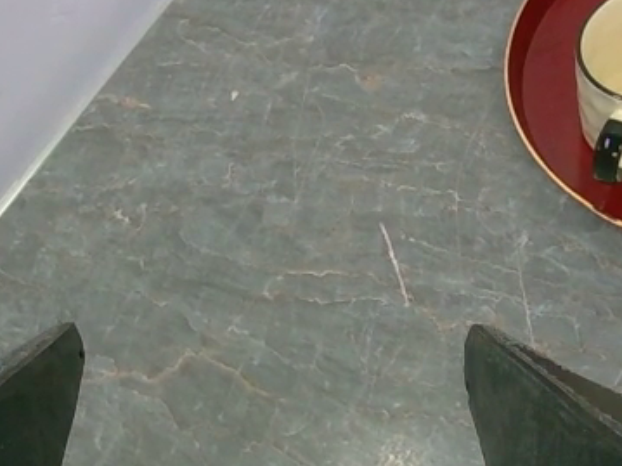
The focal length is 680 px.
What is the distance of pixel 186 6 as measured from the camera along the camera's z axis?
0.691 m

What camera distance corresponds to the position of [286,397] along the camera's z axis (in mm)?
472

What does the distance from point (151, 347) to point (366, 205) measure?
0.201m

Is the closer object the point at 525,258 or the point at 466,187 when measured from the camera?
the point at 525,258

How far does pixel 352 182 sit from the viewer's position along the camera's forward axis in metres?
0.530

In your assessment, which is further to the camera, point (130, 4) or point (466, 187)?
point (130, 4)

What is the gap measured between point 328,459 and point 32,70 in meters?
0.508

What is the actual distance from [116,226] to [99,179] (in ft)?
0.199

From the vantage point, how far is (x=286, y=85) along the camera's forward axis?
59.7cm

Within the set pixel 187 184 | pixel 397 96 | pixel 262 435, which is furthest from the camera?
pixel 187 184

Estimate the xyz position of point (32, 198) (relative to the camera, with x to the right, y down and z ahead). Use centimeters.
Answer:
(-27.2, -3.4, 64.9)

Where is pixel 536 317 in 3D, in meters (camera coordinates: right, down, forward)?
(0.144, 0.055, 0.439)

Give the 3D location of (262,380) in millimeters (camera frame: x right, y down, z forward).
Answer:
(-35, 106, 484)

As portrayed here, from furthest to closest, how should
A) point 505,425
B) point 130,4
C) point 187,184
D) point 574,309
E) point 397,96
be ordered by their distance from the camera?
point 130,4
point 187,184
point 397,96
point 574,309
point 505,425

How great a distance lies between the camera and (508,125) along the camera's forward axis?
505 millimetres

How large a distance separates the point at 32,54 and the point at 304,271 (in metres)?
0.396

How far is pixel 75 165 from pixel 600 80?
0.464m

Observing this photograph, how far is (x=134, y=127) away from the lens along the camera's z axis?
2.100 feet

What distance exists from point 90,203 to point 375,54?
288mm

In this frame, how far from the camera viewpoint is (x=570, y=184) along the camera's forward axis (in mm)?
462

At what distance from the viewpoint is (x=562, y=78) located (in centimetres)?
50.2

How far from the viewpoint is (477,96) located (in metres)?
0.526

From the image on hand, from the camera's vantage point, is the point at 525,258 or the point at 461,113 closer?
the point at 525,258
